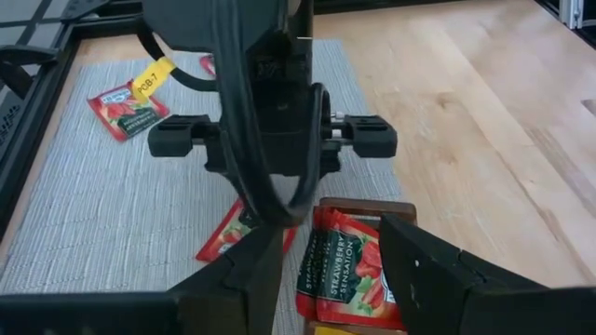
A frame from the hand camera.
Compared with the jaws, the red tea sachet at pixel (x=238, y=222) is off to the left.
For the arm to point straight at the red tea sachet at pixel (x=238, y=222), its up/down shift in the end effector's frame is 0.082m down.
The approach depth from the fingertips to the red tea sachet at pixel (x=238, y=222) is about 0.143m.
